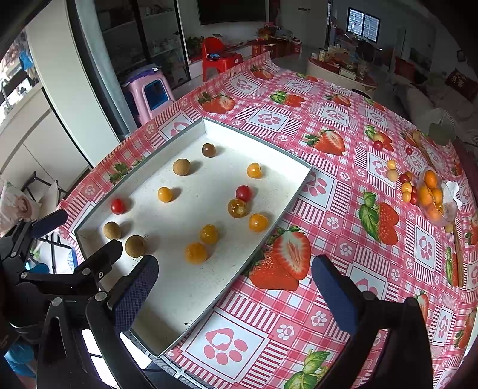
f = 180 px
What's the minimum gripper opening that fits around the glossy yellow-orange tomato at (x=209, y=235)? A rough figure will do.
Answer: 2 cm
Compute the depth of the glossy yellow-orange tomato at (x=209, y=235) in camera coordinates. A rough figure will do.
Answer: 20 cm
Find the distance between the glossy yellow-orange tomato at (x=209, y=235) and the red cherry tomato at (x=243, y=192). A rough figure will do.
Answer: 7 cm
